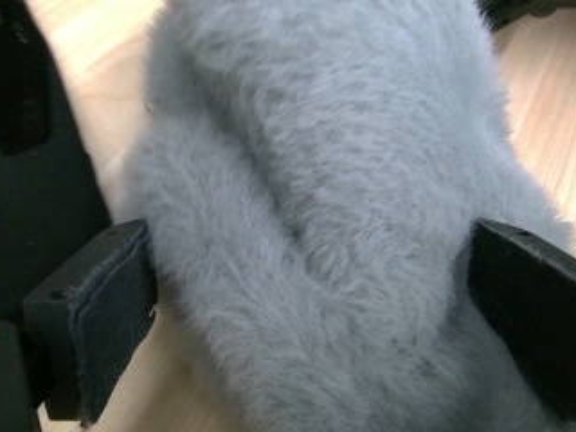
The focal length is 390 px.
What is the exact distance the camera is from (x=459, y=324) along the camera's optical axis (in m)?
0.09

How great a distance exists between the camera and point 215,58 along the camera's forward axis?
8.3cm

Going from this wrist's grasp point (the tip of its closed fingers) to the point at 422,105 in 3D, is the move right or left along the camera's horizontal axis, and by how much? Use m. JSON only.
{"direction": "right", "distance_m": 0.024}

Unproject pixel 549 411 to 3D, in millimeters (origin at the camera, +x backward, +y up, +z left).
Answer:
(-73, -36, -49)

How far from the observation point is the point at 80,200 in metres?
0.11

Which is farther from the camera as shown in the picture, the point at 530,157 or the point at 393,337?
the point at 530,157

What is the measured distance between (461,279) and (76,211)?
103mm

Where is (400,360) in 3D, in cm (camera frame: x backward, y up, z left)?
(-8.1, -3.0, -2.3)

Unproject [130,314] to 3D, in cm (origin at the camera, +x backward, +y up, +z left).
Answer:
(-8.0, -2.0, 3.3)

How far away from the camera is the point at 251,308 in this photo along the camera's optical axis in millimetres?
82

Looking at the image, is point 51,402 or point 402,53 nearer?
point 51,402

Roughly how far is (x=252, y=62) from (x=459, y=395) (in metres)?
0.08

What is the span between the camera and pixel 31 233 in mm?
110

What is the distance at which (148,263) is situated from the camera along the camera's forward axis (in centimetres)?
8.9

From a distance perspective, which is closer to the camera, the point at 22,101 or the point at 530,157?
the point at 22,101

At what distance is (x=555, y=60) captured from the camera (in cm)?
20.0

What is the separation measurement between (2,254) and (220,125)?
2.96 inches

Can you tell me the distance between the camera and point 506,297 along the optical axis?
82mm

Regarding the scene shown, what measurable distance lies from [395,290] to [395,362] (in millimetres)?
15

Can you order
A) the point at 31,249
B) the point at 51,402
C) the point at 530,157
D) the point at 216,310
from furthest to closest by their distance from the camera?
the point at 530,157, the point at 31,249, the point at 216,310, the point at 51,402

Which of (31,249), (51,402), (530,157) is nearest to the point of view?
(51,402)

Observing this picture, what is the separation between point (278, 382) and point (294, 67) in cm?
6.5

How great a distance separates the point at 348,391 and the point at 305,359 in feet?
0.04

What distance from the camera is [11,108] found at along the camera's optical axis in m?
0.12

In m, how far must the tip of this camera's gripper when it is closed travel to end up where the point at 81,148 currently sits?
0.08

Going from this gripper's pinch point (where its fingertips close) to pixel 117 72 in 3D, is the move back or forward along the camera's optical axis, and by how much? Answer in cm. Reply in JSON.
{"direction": "forward", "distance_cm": 3.2}

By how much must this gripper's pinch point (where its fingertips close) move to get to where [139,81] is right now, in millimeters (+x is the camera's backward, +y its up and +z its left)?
(-33, 59, 63)
